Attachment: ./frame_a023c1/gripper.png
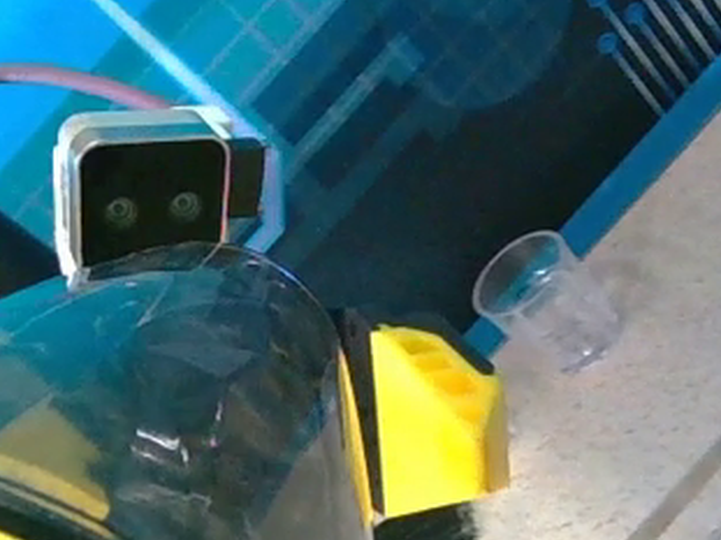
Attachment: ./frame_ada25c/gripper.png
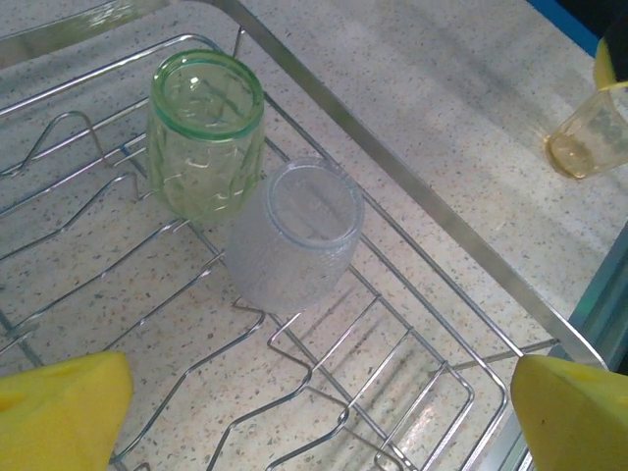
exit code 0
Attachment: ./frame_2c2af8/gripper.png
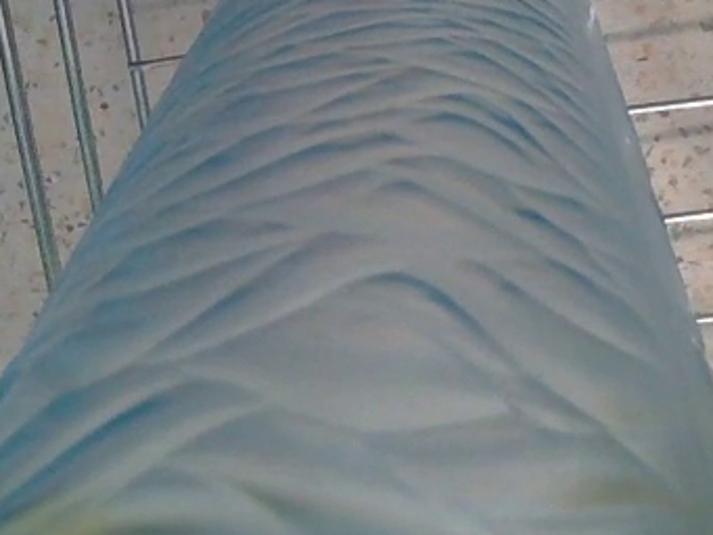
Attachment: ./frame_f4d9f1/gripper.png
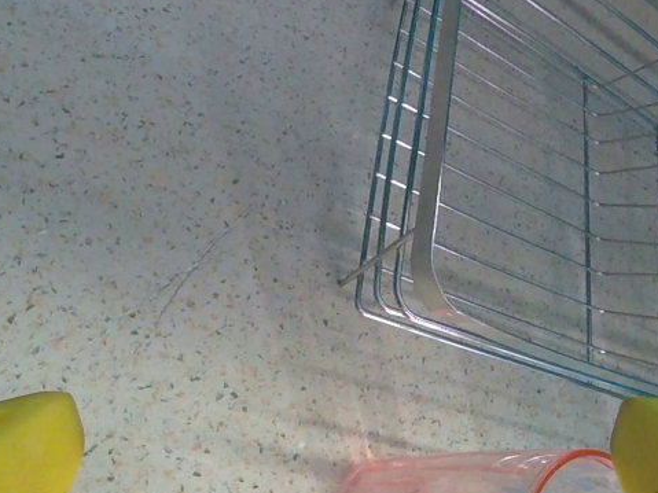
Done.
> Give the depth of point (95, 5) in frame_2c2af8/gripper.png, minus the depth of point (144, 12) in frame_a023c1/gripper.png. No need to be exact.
-479 millimetres
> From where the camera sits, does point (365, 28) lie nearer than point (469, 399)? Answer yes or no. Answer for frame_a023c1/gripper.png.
No
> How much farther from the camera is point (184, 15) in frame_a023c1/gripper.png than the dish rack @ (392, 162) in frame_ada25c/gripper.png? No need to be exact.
528 millimetres
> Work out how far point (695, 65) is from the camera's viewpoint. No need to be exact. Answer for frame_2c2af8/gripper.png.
About 237 millimetres
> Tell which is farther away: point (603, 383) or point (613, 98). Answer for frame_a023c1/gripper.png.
Point (613, 98)
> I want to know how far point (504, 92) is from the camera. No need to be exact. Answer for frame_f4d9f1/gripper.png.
About 453 millimetres
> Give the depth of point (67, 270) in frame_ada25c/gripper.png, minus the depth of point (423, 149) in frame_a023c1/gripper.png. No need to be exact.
-575 millimetres
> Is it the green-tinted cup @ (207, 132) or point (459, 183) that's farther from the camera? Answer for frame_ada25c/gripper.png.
Point (459, 183)
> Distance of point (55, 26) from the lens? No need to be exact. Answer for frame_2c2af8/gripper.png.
About 238 millimetres
